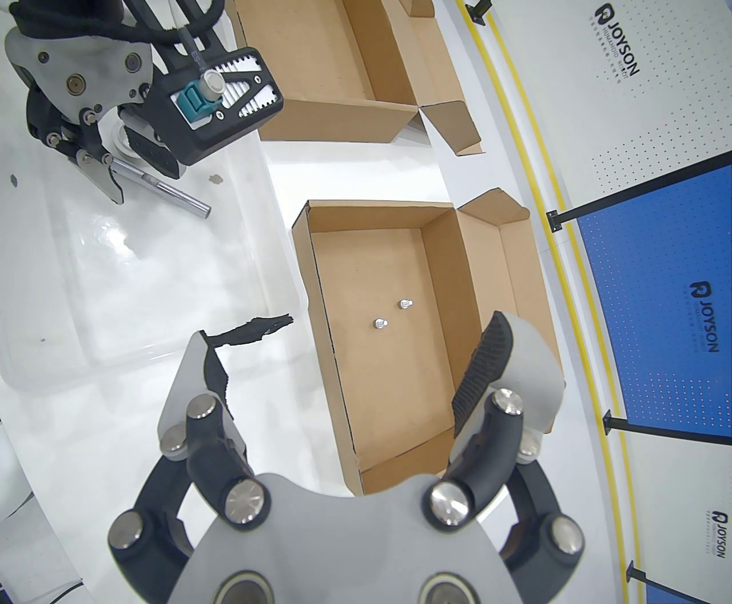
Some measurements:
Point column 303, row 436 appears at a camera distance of 312 millimetres.
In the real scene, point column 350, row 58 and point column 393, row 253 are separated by 318 millimetres, point to point.
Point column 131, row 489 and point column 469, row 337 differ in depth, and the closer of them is point column 131, row 489.
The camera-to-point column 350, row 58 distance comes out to 407 millimetres.
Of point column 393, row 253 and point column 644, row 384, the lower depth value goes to point column 393, row 253.
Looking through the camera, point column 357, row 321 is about 358 millimetres away.
